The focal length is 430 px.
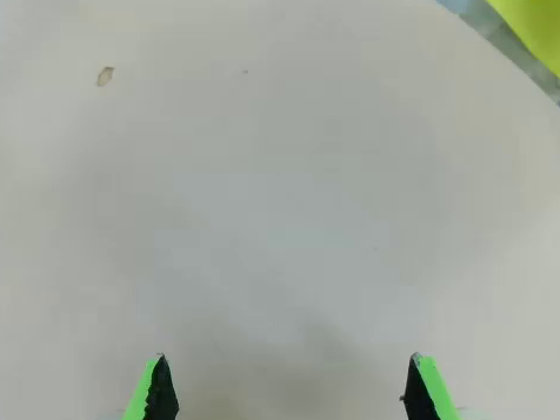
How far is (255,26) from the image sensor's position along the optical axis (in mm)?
295

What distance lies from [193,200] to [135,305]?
72mm

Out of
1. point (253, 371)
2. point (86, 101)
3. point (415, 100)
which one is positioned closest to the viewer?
point (253, 371)

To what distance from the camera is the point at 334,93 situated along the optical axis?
288 mm

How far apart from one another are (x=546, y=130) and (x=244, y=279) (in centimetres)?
27.9

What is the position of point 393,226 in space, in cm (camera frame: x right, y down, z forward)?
(7.4, 1.0, 27.0)

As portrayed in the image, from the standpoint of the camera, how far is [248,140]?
0.890ft

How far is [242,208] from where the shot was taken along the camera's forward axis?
0.260 m

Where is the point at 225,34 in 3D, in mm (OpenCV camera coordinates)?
(-39, -127, 290)

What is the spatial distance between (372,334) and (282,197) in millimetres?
102

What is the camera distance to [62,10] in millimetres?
281

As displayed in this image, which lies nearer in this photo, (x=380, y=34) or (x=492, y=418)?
(x=492, y=418)

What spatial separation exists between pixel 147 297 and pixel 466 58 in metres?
0.301

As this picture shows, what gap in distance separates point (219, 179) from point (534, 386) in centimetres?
26.9

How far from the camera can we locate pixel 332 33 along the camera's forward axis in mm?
301

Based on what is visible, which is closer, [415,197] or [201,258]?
[201,258]

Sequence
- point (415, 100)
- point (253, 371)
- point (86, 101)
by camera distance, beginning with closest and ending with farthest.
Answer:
1. point (253, 371)
2. point (86, 101)
3. point (415, 100)

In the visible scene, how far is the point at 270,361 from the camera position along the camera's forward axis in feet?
0.787

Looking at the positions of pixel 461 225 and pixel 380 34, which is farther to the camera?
pixel 380 34

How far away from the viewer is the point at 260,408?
232 mm

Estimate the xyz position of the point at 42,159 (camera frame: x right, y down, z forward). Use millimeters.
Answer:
(-156, -36, 251)

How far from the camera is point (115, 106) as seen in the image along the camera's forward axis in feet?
0.874

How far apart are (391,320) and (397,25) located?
0.227 metres
